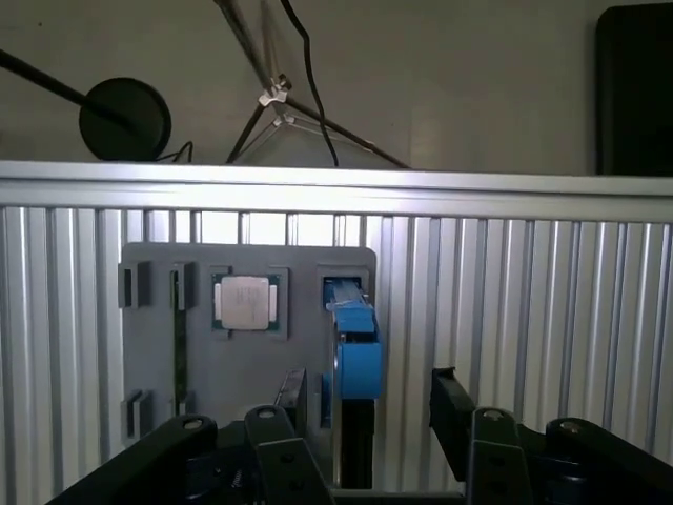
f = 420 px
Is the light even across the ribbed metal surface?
No, some of the ridges have bright, shiny reflections while others look duller.
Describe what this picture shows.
A black gripper reaches over a ribbed metal surface where a grey holder carries a computer chip, an upright thin green part and a part with blue pieces, with stands on the floor behind.
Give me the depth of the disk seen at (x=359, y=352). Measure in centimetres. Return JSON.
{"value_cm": 19.1}
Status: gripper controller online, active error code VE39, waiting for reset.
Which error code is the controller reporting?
Error code VE39
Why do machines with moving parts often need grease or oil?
Lubrication reduces friction and wear between parts that rub together.
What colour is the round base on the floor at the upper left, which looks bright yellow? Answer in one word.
Black
